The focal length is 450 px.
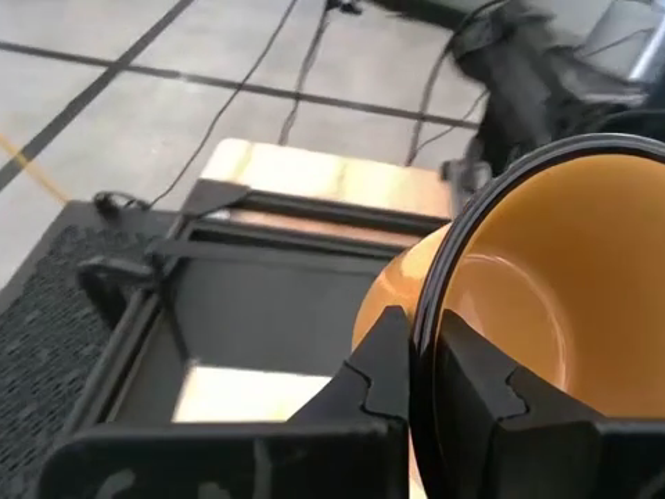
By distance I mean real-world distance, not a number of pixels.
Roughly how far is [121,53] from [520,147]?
2.63m

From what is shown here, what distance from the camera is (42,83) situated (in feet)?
7.48

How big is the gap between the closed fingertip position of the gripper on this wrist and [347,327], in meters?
0.33

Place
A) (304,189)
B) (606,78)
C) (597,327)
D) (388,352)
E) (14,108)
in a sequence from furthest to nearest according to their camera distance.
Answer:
1. (14,108)
2. (304,189)
3. (606,78)
4. (597,327)
5. (388,352)

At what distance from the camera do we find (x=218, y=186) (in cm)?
55.7

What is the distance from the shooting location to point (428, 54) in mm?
2695

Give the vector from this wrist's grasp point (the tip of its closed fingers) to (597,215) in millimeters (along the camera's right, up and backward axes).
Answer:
(54, 30, -12)

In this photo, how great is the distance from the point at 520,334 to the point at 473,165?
0.49 meters

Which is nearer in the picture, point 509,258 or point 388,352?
point 388,352

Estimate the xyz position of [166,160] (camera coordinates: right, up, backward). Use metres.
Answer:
(-0.678, 0.370, -1.933)

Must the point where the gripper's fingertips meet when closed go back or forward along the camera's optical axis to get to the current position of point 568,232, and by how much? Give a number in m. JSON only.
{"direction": "forward", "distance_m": 0.019}

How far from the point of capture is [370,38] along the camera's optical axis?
280.3 centimetres

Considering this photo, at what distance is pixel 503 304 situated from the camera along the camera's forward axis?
142mm

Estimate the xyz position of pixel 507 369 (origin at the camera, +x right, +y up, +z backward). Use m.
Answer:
(0.028, -0.019, -0.070)

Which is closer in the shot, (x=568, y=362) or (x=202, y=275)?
(x=568, y=362)

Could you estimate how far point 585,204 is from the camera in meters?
0.12

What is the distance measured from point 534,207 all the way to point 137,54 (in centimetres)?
283.4

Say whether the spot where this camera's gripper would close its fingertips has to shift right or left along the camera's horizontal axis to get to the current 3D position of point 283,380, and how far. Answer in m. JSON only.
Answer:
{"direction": "left", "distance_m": 0.059}

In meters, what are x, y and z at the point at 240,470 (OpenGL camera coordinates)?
(-0.007, -0.018, -0.037)

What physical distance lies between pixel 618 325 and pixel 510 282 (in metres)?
0.04

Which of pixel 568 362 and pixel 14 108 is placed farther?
pixel 14 108

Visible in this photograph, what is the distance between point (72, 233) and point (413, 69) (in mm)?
2205

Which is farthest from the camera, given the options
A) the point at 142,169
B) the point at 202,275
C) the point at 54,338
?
the point at 142,169

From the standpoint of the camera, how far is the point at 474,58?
0.53 metres

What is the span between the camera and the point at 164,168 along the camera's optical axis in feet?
6.22

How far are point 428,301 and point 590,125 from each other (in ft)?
1.03

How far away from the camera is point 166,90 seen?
2295 millimetres
